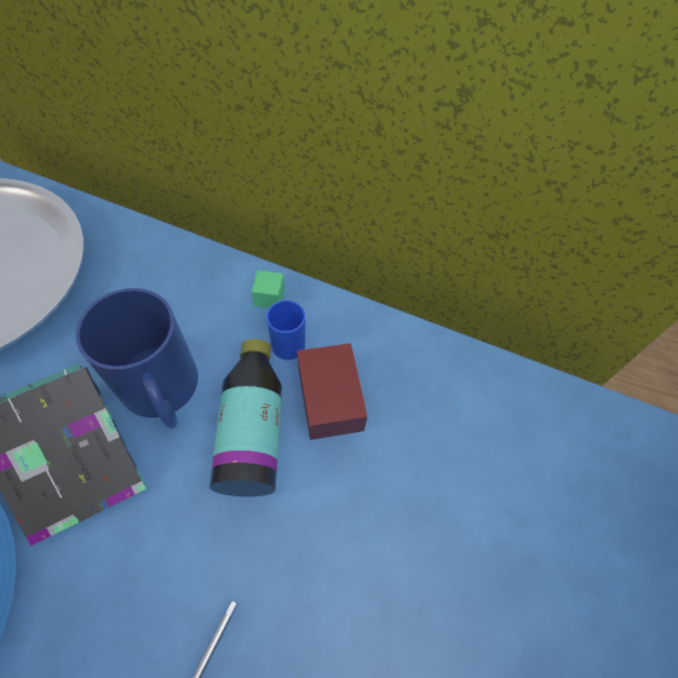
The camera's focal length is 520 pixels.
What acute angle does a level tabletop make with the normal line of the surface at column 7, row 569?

84 degrees

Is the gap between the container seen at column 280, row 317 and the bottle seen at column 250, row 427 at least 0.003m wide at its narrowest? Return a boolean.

true

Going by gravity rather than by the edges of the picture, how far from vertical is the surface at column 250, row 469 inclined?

73 degrees

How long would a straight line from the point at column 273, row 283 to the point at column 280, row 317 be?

0.045m

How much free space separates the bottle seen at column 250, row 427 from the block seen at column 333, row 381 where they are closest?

0.019m

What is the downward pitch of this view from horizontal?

60 degrees

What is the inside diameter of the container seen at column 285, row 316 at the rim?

0.034m

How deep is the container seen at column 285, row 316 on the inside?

0.053m

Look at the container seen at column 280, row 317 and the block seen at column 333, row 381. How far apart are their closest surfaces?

0.011m

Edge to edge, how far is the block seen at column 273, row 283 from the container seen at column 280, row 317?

0.027m

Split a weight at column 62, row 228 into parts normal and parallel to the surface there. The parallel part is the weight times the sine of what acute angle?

22 degrees

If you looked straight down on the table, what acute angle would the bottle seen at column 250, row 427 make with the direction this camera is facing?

4 degrees

